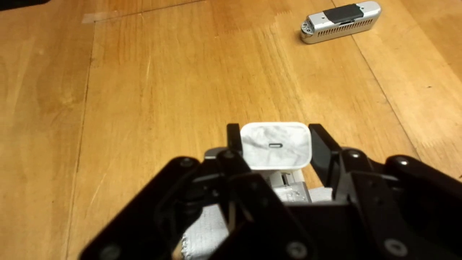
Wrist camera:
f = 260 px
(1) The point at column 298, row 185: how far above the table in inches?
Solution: It's 1.1 in up.
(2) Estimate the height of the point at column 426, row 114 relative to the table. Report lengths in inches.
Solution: It's 0.0 in up.
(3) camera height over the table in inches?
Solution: It's 8.9 in up.
